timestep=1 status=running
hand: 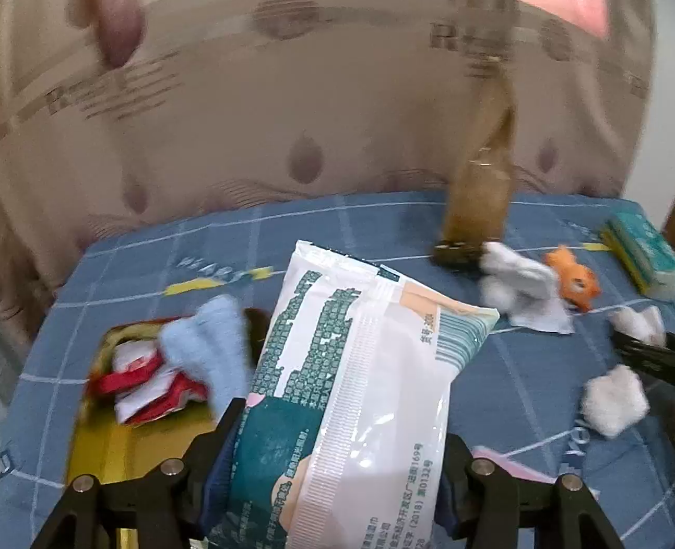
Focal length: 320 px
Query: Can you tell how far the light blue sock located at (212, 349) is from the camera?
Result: 9.0 inches
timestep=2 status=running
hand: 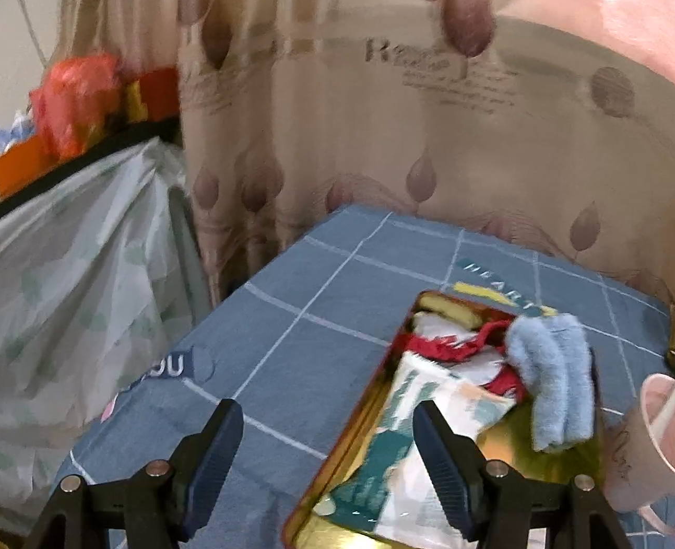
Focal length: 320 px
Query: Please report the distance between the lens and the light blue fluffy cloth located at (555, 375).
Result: 7.4 inches
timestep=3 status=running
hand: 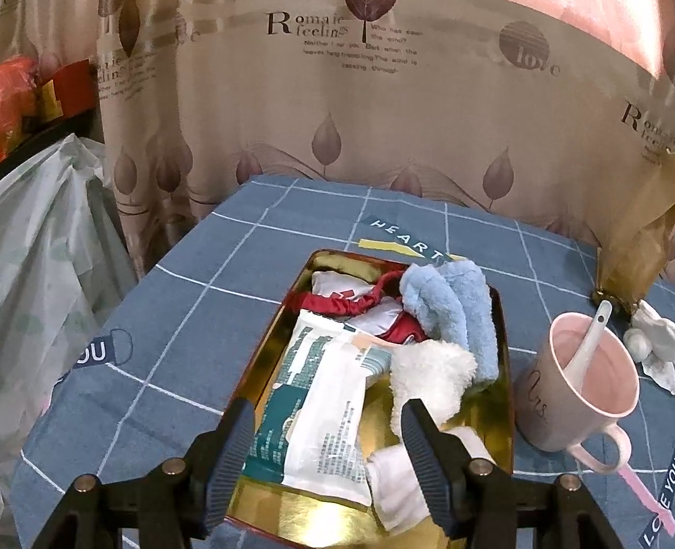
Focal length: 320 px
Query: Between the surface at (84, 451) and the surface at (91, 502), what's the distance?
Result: 8.0 inches
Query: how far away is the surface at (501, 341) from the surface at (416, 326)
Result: 2.8 inches
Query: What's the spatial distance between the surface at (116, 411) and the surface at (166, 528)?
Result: 8.7 inches
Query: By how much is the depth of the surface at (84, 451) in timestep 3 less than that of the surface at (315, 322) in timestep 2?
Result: 5.9 inches
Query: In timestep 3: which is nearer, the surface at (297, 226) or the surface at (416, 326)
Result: the surface at (416, 326)
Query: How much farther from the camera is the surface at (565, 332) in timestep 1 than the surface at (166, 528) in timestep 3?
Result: 9.5 inches
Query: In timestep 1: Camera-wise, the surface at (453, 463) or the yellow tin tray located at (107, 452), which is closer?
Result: the surface at (453, 463)
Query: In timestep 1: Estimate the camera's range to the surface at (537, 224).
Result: 17.7 inches
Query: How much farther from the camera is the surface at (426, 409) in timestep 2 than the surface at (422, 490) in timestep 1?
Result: 1.3 inches
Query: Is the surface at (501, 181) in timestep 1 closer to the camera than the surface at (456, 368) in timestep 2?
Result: no
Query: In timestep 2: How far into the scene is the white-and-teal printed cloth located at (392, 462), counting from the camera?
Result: 6.4 inches
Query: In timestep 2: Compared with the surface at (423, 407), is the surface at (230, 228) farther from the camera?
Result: yes
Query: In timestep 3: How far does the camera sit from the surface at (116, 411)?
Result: 7.9 inches
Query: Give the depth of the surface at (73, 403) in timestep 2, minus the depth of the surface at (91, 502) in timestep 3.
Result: 16.2 inches
